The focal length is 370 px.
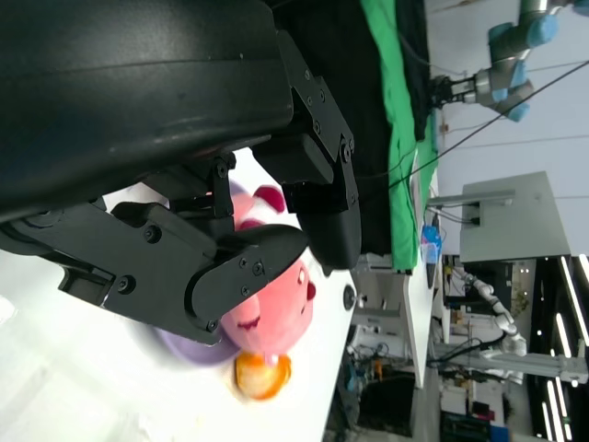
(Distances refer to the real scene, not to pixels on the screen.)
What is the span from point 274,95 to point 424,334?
60.09 inches

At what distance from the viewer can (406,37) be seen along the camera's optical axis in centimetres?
96.1

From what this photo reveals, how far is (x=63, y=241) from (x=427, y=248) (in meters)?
1.41

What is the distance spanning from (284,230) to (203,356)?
0.28 meters

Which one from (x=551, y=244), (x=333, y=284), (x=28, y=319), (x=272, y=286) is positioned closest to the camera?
(x=28, y=319)

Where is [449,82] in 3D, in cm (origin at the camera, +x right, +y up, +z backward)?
(50.7, 47.0, -122.6)

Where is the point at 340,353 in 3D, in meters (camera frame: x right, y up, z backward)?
(0.087, -0.277, -0.764)

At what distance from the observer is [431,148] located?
1.44m

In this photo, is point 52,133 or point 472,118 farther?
point 472,118

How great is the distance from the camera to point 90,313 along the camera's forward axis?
0.913 feet

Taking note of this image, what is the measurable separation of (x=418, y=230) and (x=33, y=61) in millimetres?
1141

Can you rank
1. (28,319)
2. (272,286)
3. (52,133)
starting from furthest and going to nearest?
(272,286)
(28,319)
(52,133)

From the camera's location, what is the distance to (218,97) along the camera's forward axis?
2.86 inches

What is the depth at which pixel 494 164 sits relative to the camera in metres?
1.71

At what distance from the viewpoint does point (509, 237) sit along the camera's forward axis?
131.2 cm

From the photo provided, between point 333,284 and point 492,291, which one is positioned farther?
point 492,291

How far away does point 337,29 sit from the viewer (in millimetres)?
790

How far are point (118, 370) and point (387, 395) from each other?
2.22 metres

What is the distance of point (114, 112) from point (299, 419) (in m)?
0.62

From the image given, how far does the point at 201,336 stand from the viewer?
0.10 metres

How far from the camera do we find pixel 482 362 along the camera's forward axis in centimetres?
206.3

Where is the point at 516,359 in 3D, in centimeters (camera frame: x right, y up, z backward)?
(115.1, -73.5, -191.7)

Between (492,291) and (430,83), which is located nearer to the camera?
(430,83)
